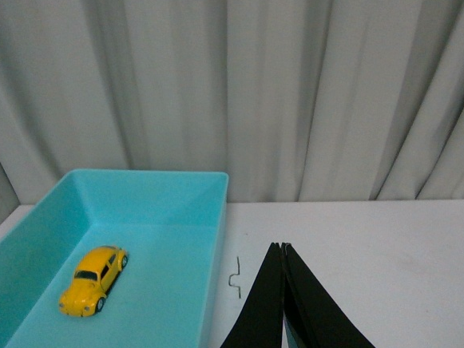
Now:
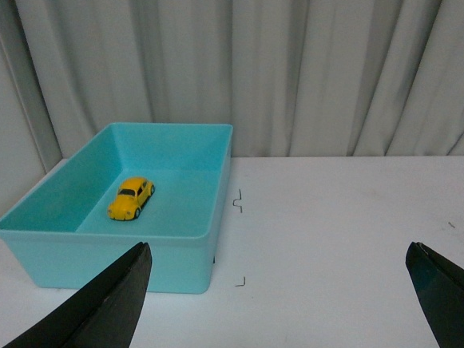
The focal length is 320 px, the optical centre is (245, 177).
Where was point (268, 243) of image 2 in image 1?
hidden
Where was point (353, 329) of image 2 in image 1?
out of view
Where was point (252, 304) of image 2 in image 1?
out of view
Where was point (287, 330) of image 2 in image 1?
out of view
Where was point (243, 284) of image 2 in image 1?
hidden
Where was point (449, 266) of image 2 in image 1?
on the gripper
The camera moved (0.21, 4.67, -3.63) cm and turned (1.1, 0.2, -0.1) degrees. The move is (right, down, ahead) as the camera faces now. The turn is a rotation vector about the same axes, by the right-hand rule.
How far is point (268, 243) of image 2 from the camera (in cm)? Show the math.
Same point in image 1: hidden, so can't triangulate
Depth by eye: about 48.0 cm
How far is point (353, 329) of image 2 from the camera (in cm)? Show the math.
Same point in image 1: out of view, so can't triangulate
Depth by eye: about 36.4 cm
